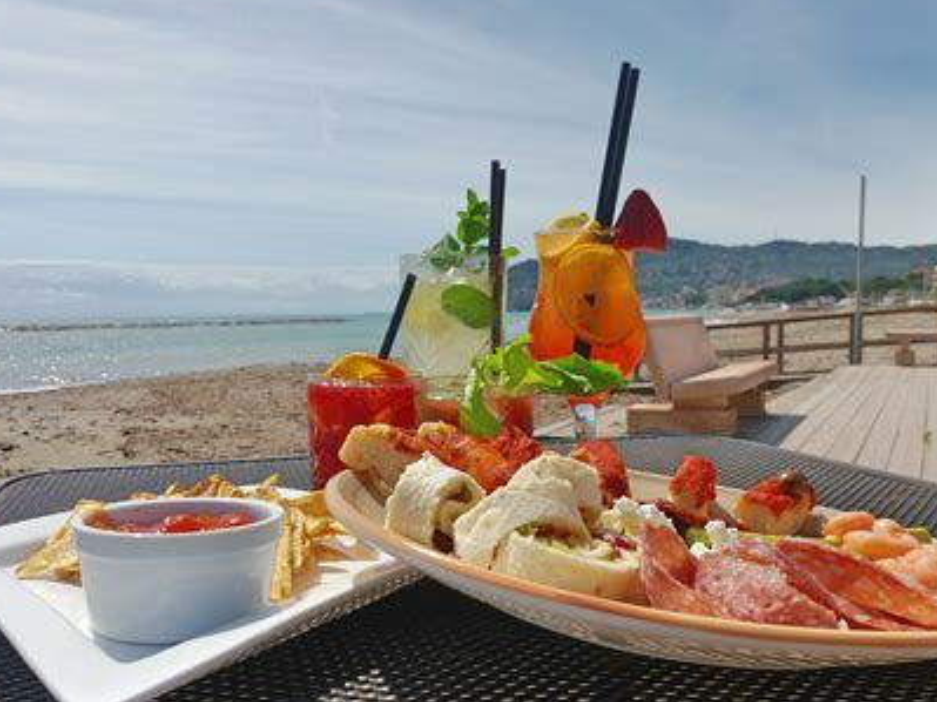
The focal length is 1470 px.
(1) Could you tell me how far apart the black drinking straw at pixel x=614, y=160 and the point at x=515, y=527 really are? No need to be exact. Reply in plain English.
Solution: 39 cm
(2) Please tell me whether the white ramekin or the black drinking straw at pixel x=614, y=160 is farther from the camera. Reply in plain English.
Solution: My answer is the black drinking straw.
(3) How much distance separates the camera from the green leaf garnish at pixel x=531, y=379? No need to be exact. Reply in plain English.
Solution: Its depth is about 82 cm.
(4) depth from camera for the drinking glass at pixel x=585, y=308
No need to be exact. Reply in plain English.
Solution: Maybe 90 cm.
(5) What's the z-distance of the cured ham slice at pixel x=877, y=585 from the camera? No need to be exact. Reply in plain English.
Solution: The cured ham slice at pixel x=877, y=585 sits about 60 cm away.
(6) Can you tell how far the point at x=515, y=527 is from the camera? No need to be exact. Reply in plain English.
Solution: I'd say 62 cm.
